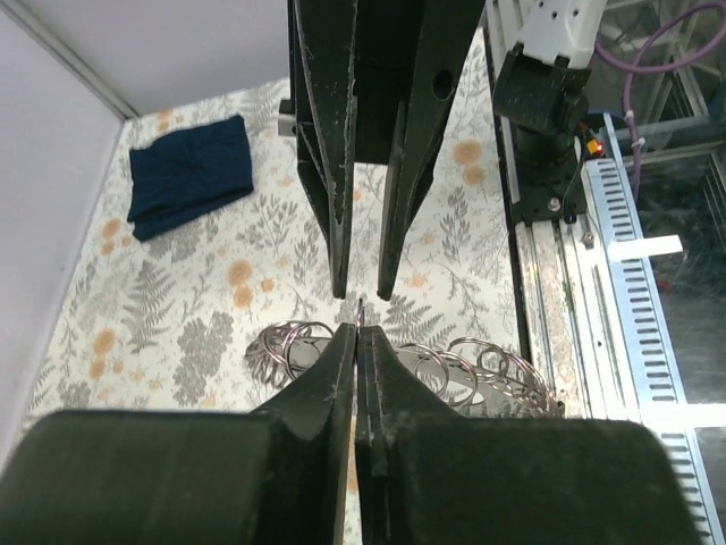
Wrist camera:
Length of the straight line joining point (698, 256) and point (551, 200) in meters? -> About 0.155 m, straight-line.
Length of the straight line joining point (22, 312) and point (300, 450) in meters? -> About 0.830 m, straight-line.
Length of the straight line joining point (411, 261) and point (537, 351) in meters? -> About 0.180 m, straight-line.
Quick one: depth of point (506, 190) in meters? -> 0.556 m or so.
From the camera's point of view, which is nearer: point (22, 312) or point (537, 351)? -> Point (537, 351).
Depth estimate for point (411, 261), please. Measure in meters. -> I'd estimate 0.549 m.
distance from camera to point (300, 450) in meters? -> 0.043 m or so.
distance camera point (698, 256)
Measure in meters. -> The depth is 0.448 m.
